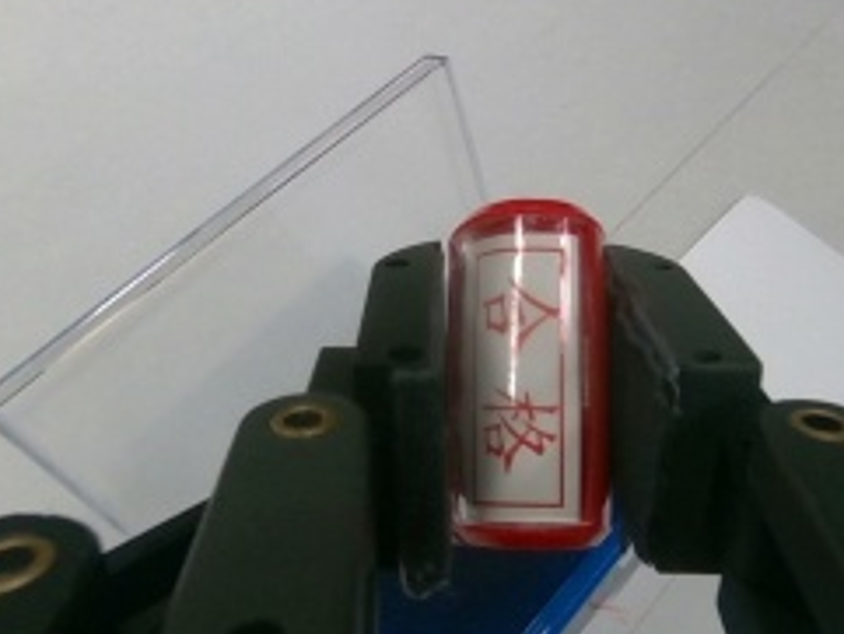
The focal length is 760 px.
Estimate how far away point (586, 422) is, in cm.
10.2
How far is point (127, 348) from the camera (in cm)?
21.2
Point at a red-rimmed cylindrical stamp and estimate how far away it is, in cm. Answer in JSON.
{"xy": [527, 317], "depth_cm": 10.2}
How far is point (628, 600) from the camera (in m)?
0.229
